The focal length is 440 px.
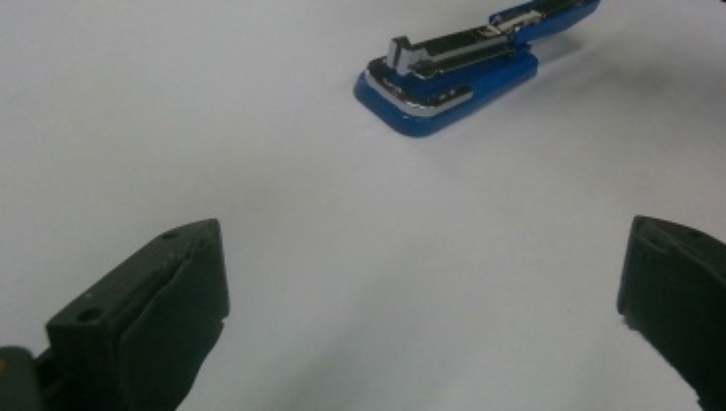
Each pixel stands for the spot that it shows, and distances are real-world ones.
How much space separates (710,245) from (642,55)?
0.35 m

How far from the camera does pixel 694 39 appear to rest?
39.1 centimetres

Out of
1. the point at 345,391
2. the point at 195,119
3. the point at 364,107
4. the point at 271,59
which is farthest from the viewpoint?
the point at 271,59

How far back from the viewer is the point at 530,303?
17.8 cm

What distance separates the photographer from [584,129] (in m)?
0.27

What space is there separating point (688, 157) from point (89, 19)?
1.262 feet

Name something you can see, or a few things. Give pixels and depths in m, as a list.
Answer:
- silver metal staple channel (450, 49): 0.248 m

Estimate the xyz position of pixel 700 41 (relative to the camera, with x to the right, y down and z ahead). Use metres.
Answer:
(0.314, -0.153, 0.390)

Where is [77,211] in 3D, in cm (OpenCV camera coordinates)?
(-11.6, 0.2, 18.1)

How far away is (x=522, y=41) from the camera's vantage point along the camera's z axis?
11.28 inches

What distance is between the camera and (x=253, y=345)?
0.501 ft

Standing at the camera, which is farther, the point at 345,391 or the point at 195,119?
the point at 195,119

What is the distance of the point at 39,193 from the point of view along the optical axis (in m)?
0.18

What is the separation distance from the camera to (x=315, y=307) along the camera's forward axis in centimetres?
16.5

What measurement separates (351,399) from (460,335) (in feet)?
0.16

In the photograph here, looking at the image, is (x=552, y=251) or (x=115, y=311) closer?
(x=115, y=311)

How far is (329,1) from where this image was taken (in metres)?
0.34

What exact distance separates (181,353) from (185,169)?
0.14 m
